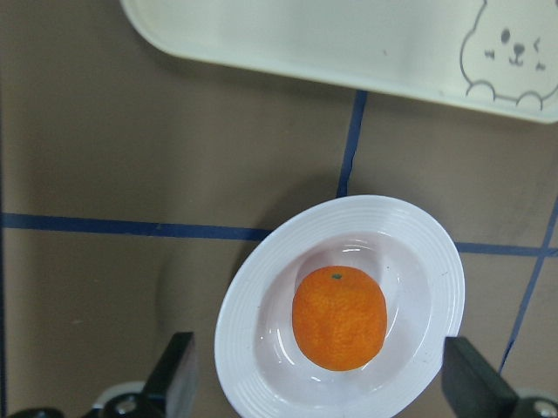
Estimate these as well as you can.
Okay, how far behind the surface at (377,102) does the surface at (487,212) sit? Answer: 6.8cm
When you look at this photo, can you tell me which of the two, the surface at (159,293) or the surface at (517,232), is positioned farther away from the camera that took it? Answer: the surface at (517,232)
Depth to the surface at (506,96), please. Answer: 35.0cm
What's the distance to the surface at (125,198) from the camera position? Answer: 28.0cm
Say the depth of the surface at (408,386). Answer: 37.8cm
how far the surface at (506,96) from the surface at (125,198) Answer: 32.4cm
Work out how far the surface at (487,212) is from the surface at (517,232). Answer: 4.8cm
